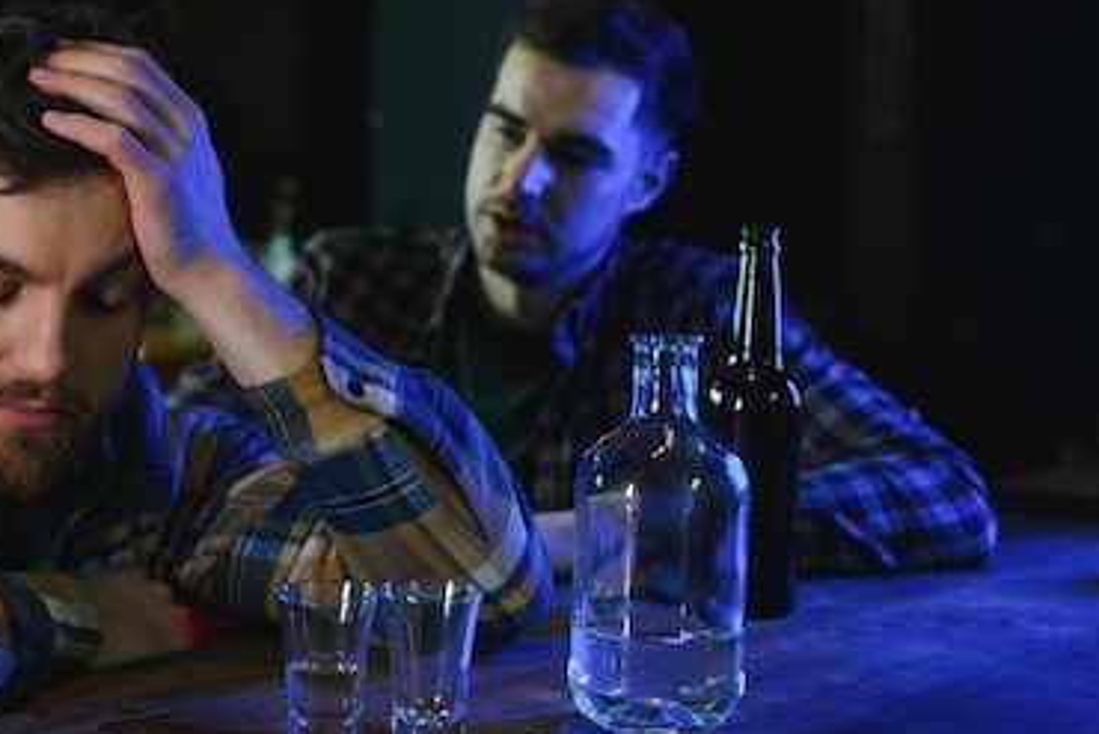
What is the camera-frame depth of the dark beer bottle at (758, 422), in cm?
173.3
